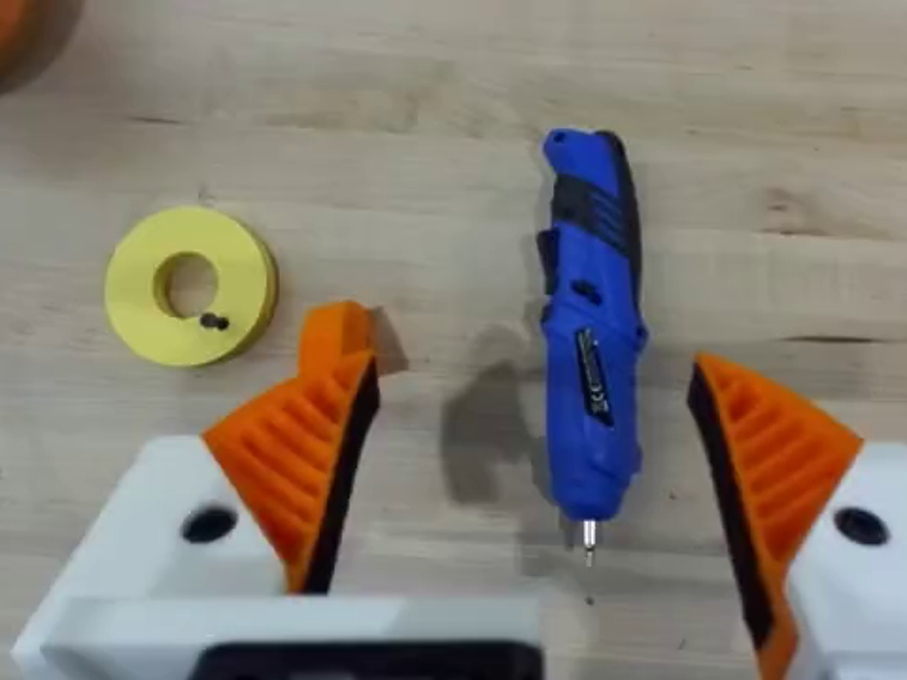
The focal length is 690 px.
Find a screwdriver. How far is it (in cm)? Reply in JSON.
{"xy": [588, 329], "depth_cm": 34.8}
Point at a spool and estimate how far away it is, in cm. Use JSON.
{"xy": [193, 284], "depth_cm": 39.3}
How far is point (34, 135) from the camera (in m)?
0.405
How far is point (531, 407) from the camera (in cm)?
38.8
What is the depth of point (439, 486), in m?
0.384
